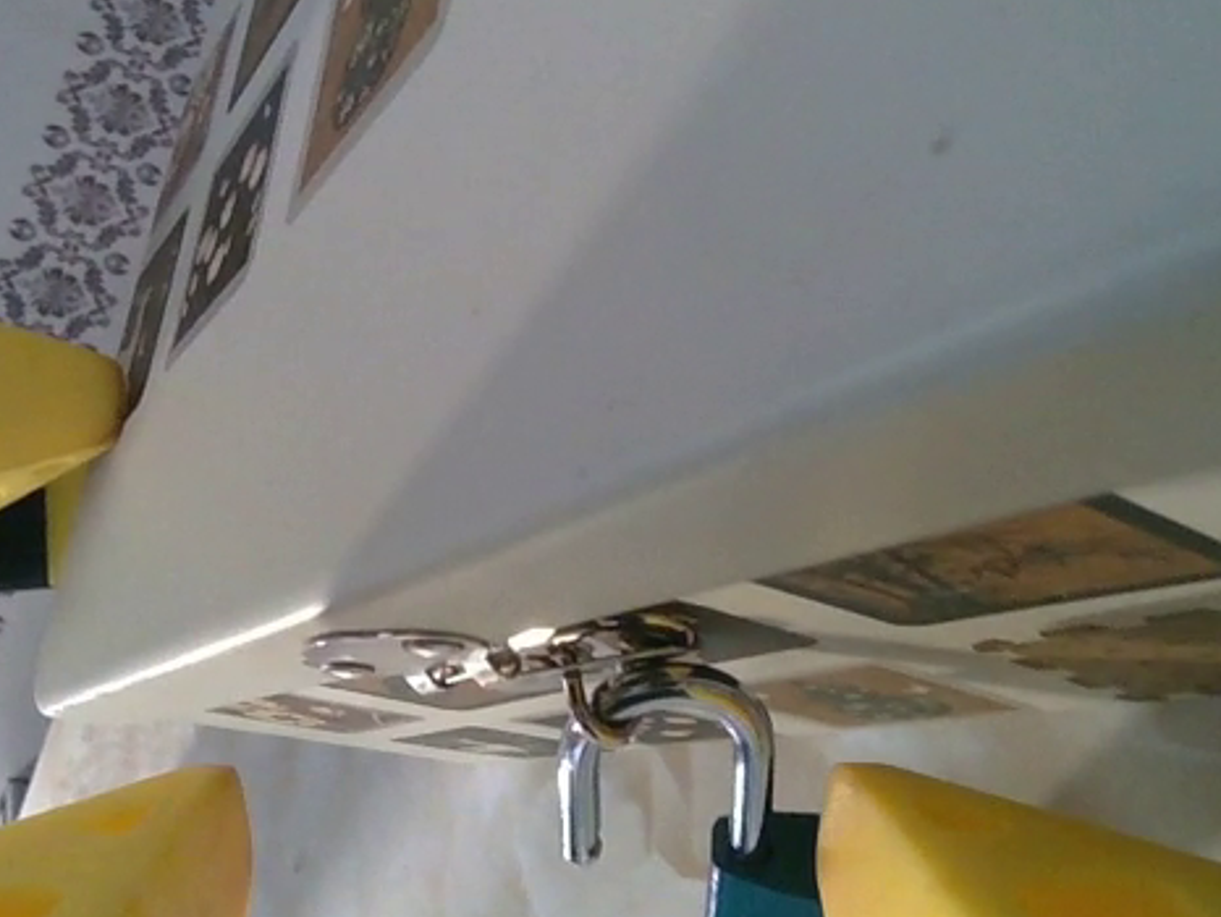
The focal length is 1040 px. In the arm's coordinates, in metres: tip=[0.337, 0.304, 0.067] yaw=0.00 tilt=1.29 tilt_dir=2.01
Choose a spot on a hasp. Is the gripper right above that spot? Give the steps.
Hasp: pixel (478, 648)
Where the gripper would land: (740, 850)
Gap right in the image: about 0.006 m, after correcting for the viewing angle (in raw pixels, the point is left of the landing spot)
Gap up in the image: about 0.011 m
Image right, in the arm's axes = (cos(yaw), sin(yaw)) = (cos(0.00), sin(0.00)) = (1.000, 0.000)
Image up, in the arm's axes = (-sin(yaw), cos(yaw)) = (0.000, 1.000)
Move = gap right * image right + gap up * image up = 0.006 * (1.000, 0.000) + 0.011 * (0.000, 1.000) = (0.006, 0.011) m
Target = tip + move = (0.337, 0.304) + (0.006, 0.011) = (0.343, 0.315) m
Length of the move = sqrt(0.006^2 + 0.011^2) = 0.013 m
Lined up (within 0.02 m)? 0.013 < 0.02, so yes
